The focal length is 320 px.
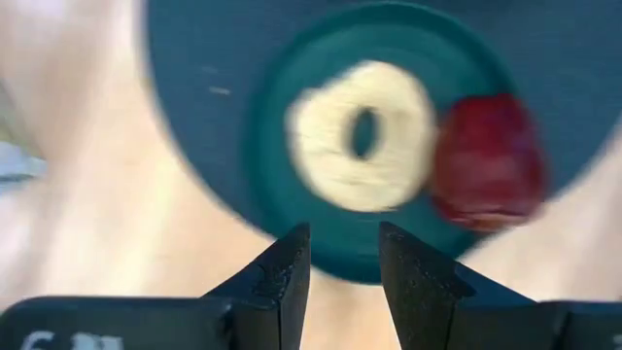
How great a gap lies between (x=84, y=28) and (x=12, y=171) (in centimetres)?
13.4

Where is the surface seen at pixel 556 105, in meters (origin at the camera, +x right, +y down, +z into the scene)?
(0.184, -0.055, 0.236)

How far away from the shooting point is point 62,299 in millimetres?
35

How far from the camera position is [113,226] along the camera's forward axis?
278mm

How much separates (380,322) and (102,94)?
307 mm

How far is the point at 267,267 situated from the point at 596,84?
289mm

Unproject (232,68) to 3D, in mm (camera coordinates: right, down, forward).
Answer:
(-65, -88, 250)

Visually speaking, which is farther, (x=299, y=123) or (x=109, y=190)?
(x=109, y=190)

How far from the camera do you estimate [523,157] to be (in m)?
0.171

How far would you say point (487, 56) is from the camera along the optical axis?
0.706 feet

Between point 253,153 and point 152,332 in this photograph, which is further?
point 253,153

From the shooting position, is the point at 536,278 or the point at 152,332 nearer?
the point at 152,332

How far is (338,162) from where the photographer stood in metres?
0.233

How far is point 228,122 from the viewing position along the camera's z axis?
25.5cm

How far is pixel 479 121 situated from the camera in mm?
181

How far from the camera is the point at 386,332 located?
272 millimetres

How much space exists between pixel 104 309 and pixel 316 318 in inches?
10.38
